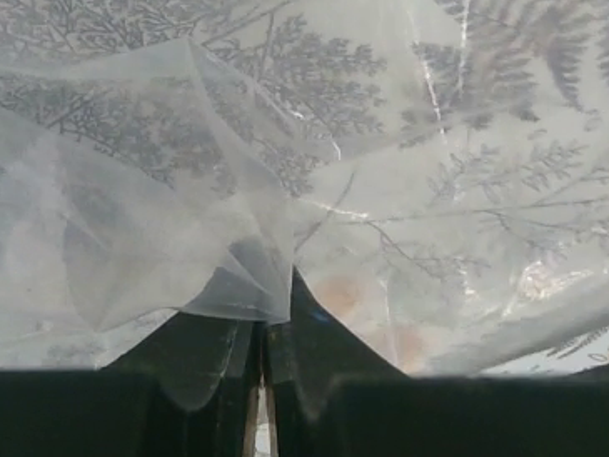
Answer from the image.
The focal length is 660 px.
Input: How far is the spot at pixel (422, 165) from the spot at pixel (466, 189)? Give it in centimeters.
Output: 1.8 centimeters
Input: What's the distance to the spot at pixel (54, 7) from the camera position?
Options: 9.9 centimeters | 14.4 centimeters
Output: 14.4 centimeters
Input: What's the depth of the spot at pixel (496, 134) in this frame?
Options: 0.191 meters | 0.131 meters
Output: 0.191 meters
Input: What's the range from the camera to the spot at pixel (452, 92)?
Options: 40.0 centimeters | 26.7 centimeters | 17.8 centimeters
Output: 17.8 centimeters
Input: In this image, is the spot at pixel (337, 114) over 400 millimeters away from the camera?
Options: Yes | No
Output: No
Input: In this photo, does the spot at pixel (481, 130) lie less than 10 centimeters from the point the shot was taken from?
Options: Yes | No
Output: No
